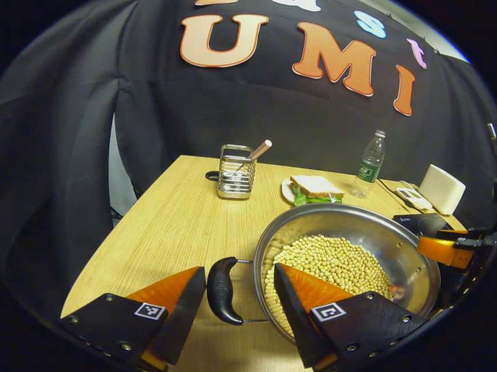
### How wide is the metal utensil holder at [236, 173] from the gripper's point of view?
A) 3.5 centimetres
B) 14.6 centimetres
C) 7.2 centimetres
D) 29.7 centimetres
C) 7.2 centimetres

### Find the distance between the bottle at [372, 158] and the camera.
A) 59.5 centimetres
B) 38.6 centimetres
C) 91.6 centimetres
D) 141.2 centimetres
B) 38.6 centimetres

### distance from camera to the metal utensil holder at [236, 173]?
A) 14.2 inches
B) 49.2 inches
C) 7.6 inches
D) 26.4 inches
A) 14.2 inches

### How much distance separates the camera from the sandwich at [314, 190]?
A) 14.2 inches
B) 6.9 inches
A) 14.2 inches

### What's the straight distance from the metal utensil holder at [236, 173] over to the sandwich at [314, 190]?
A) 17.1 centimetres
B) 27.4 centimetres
A) 17.1 centimetres

